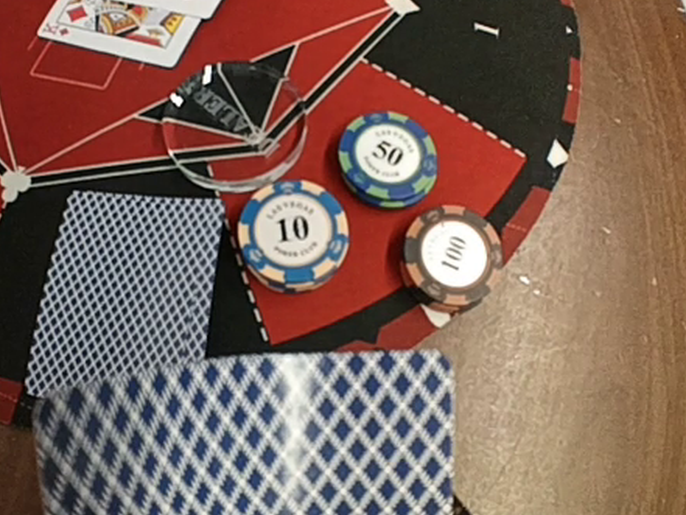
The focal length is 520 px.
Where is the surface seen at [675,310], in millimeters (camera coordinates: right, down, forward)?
(156, 25, 212)

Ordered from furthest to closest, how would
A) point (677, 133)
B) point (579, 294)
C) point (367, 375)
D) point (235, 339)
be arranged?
1. point (677, 133)
2. point (579, 294)
3. point (235, 339)
4. point (367, 375)

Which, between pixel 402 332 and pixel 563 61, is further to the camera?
pixel 563 61

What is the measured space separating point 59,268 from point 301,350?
0.101 metres

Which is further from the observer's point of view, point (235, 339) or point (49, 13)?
point (49, 13)

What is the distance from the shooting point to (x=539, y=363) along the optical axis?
0.199m

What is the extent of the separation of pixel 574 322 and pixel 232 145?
16.0 centimetres

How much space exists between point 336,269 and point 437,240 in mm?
40

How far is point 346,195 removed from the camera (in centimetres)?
20.9

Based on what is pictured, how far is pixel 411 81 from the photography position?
0.754 feet

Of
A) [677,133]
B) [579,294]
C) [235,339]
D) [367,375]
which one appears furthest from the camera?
[677,133]

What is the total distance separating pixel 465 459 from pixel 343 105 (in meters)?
0.155

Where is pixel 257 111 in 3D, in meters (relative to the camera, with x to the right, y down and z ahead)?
(-0.036, -0.062, 0.213)

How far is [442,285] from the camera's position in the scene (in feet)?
0.627

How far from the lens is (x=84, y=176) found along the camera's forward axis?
0.659 ft

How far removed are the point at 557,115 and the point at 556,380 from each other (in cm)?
12.4

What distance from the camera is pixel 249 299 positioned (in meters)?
0.193

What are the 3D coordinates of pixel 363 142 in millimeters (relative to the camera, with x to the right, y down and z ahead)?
(8, -46, 206)

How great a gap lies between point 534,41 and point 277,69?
0.444 feet

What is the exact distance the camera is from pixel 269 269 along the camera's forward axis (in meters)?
0.183

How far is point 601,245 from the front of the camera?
21.7cm

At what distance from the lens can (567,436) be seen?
0.191 m

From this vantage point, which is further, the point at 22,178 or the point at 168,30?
the point at 168,30
